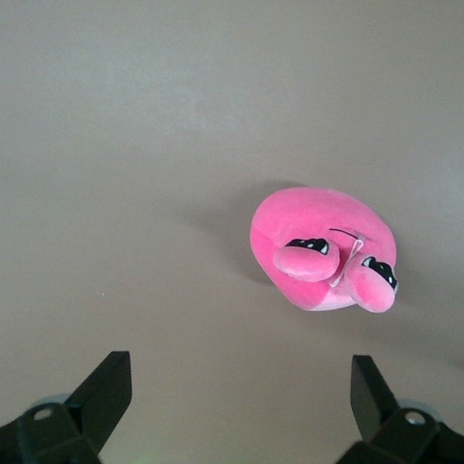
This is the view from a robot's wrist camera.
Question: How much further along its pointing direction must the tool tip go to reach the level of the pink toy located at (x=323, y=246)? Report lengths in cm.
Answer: 19.0 cm

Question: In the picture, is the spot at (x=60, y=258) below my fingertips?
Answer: no

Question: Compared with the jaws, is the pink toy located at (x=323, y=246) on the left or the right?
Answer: right

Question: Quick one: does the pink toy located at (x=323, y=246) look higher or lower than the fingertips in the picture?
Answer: higher

